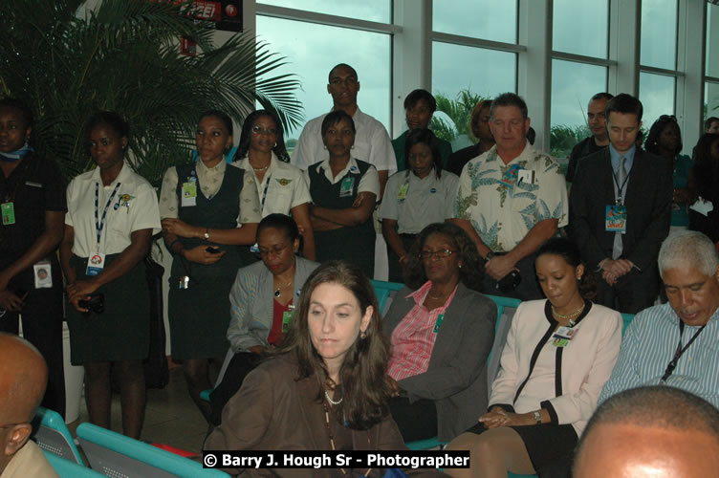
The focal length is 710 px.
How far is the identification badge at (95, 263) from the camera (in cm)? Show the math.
Opposite edges: (95, 253), (95, 275)
Physical size ≈ 11.5 cm
Size in the image = 275 - 253 = 22 px
Distance from the camera = focal length × physical size / size in the image = 710 × 11.5 / 22 = 371.1 cm
